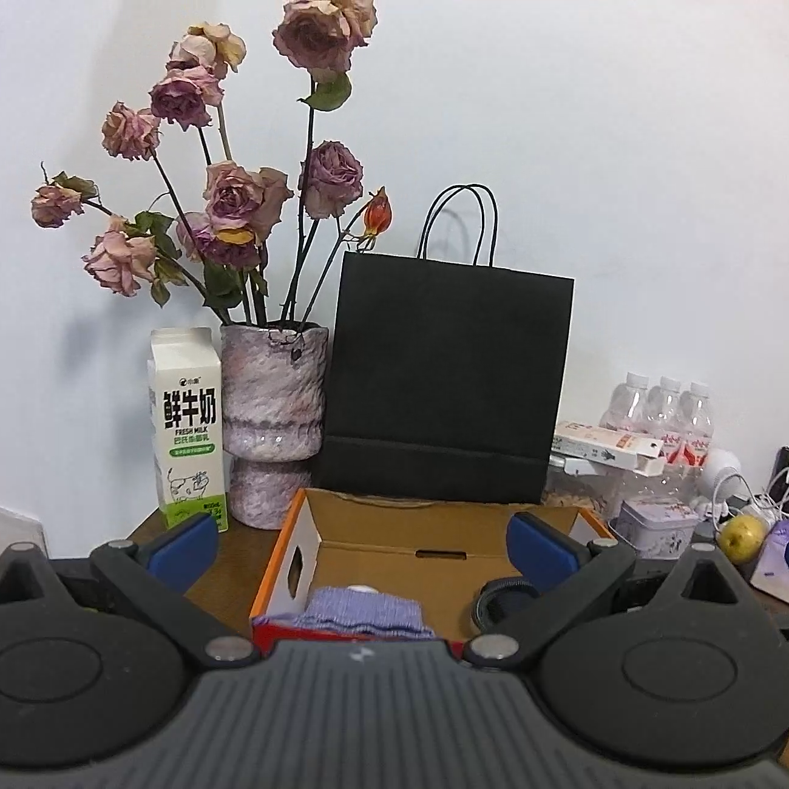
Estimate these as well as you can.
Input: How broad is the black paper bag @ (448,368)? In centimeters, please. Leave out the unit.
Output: 25.2
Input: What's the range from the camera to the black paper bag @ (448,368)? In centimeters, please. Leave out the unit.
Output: 47.7
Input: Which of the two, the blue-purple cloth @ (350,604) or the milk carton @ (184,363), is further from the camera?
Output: milk carton
